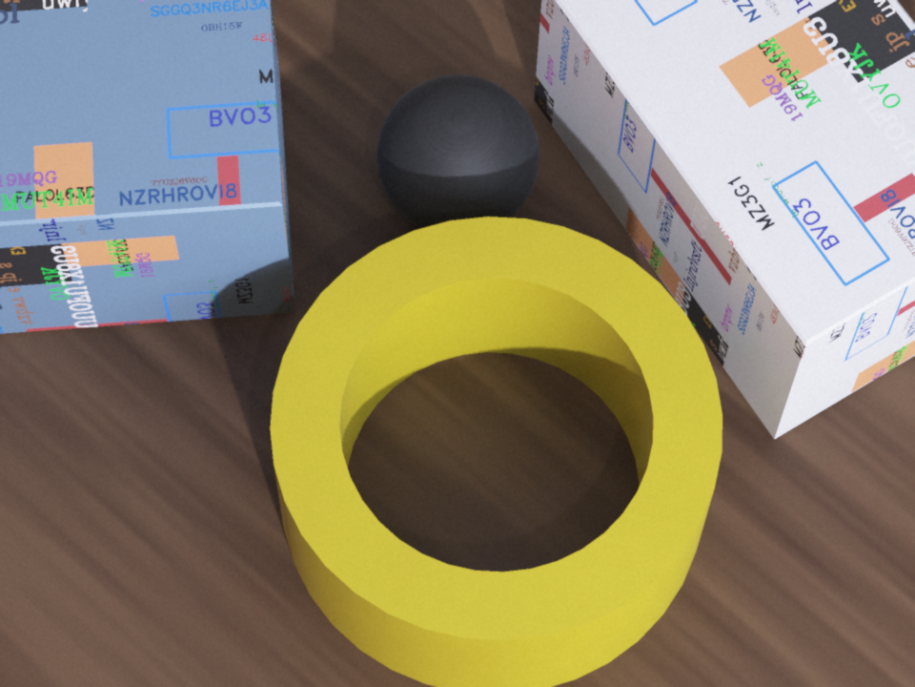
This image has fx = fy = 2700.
Measure how far the ball at pixel column 457, row 152 and the surface at column 315, row 278 are from each other. Report lengths in m. As the crow flies, the ball at pixel column 457, row 152 to the surface at column 315, row 278 is 0.058 m.
How far is it from the surface at column 180, row 372 over to the surface at column 90, row 80, in m? The surface at column 180, row 372 and the surface at column 90, row 80 sit about 0.086 m from each other.
If I'm looking through this camera, how far away is the ball at pixel column 457, row 152, in m? The ball at pixel column 457, row 152 has a depth from the camera of 0.688 m.
At what distance from the camera does the surface at column 180, row 372 appear, in m? The surface at column 180, row 372 is at a depth of 0.708 m.
